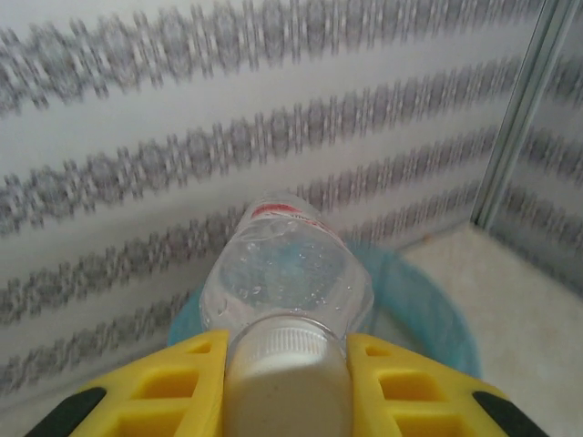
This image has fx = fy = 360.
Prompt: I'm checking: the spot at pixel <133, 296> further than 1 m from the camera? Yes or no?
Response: no

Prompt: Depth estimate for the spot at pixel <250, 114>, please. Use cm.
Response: 47.9 cm

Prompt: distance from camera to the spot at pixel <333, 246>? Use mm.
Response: 131 mm

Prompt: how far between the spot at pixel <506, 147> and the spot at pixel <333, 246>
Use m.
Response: 0.793 m

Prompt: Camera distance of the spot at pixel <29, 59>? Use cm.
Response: 34.2 cm

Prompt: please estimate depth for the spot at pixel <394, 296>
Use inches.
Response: 16.1 in

